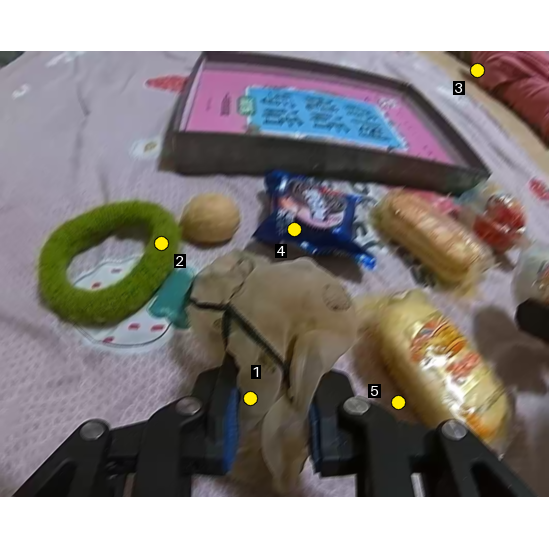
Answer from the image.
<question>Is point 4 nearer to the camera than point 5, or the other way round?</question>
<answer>Point 5</answer>
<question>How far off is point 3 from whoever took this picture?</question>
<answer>28.1 inches</answer>
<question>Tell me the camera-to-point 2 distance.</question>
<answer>6.2 inches</answer>
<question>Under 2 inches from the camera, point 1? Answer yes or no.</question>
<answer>No</answer>
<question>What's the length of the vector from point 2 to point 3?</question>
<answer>43.5 inches</answer>
